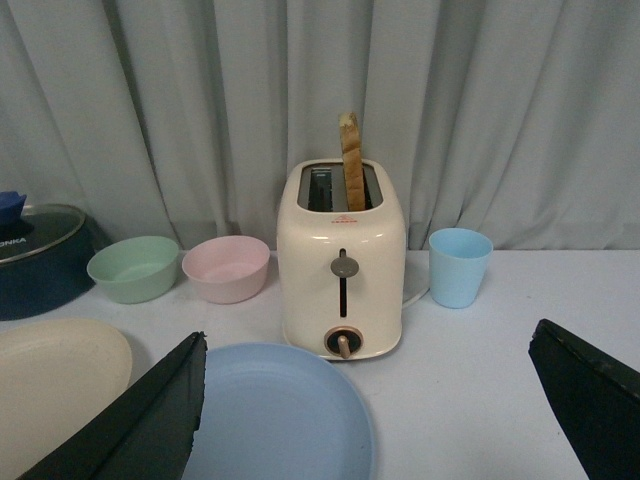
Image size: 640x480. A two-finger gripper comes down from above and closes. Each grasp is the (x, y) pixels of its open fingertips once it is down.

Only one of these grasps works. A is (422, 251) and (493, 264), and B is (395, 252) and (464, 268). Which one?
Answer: A

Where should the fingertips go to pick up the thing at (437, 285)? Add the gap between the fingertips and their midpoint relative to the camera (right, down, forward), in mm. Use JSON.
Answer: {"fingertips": [[420, 253], [494, 268]], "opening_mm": 90, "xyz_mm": [171, 20, 502]}

